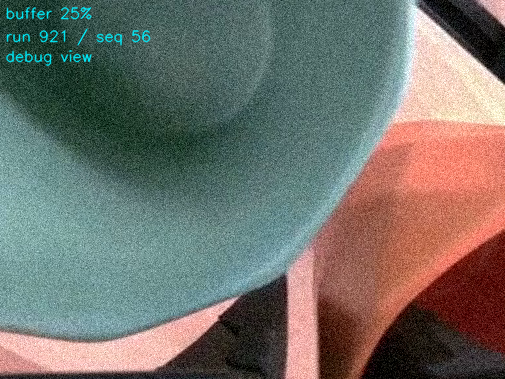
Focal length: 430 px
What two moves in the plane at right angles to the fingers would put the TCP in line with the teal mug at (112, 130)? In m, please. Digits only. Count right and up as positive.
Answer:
(-0.060, 0.034)
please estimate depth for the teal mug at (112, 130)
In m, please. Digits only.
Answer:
0.127
